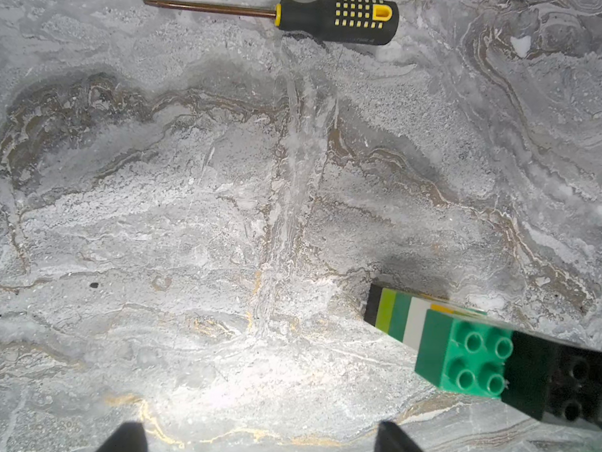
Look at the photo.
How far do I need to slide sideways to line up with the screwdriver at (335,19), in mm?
Right: 55 mm.
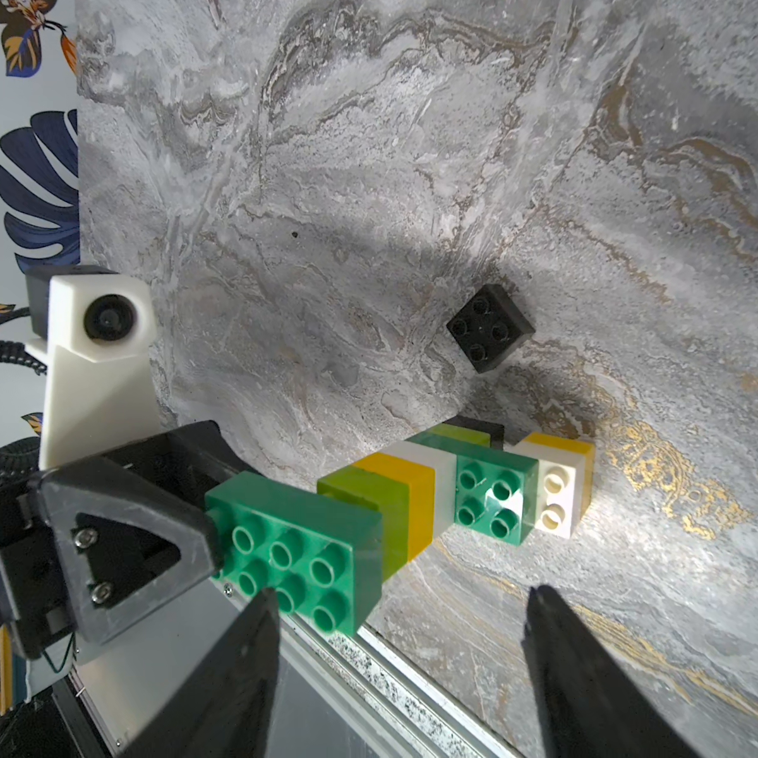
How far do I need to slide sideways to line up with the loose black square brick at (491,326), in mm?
Right: 40 mm.
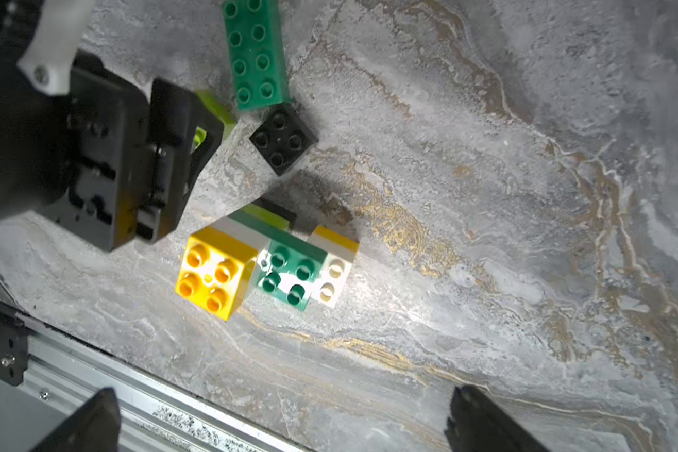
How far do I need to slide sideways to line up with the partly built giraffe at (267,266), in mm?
Left: 16 mm.
